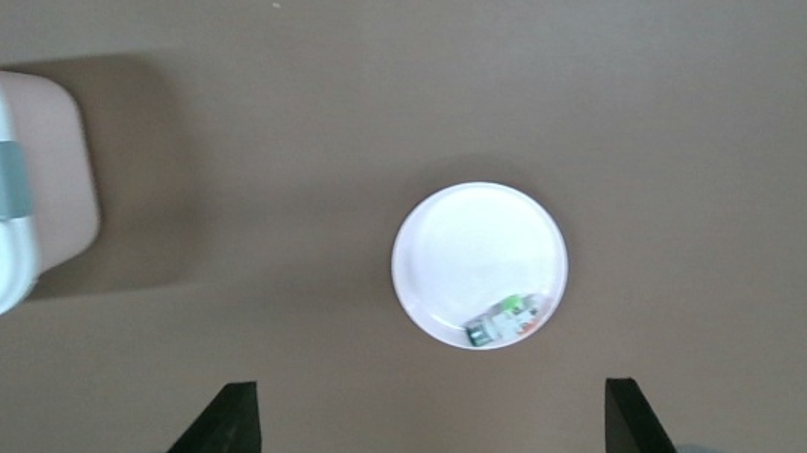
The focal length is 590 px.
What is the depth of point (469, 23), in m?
0.609
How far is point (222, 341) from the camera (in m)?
0.664
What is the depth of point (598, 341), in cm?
65.4
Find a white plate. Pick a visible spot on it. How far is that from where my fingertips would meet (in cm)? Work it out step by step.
Where the fingertips would meet: pixel (431, 391), depth ≈ 16.4 cm
White plate: pixel (478, 244), depth ≈ 63.7 cm
Ahead = object depth - fingertip depth = 63.7 - 16.4 = 47.3 cm
Right of the fingertips ≈ 2.0 cm
Down from the fingertips ≈ 1.2 cm
Total distance = sqrt(ahead^2 + right^2 + down^2) = sqrt(47.3^2 + 2.0^2 + 1.2^2) = 47.4 cm
